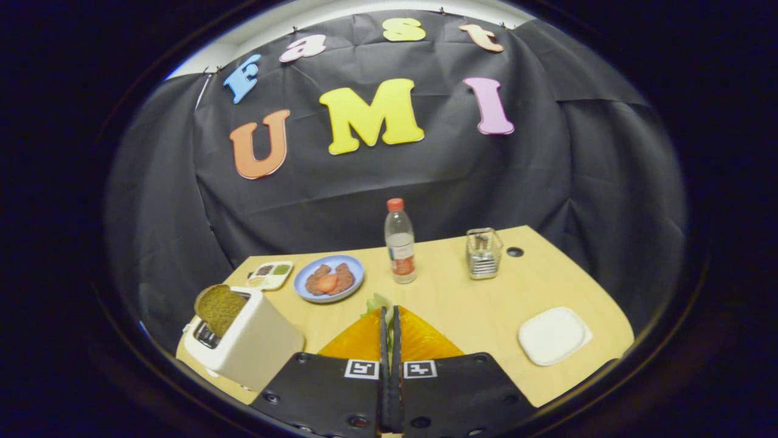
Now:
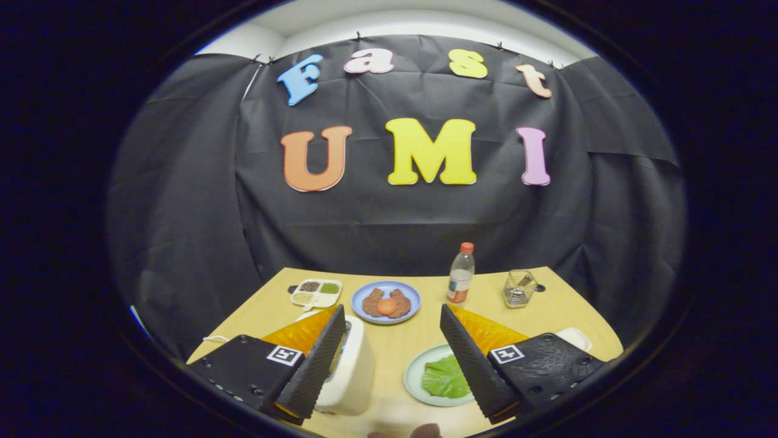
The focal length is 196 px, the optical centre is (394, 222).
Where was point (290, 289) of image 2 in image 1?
[249, 276]
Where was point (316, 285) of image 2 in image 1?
[271, 267]
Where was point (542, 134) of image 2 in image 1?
[496, 83]
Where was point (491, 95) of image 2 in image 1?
[432, 54]
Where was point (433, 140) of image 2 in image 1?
[368, 103]
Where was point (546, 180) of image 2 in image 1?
[508, 128]
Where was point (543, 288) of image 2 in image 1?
[521, 252]
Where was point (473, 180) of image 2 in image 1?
[420, 136]
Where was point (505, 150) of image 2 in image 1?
[453, 102]
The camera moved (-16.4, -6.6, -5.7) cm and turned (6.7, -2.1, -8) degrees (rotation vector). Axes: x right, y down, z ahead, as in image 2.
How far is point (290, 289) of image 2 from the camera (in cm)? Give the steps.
Match in image 1: (249, 276)
Lens distortion: too large to triangulate
Depth ≈ 59.2 cm
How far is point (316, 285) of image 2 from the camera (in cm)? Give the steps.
Match in image 1: (271, 267)
Lens distortion: too large to triangulate
Depth ≈ 62.8 cm
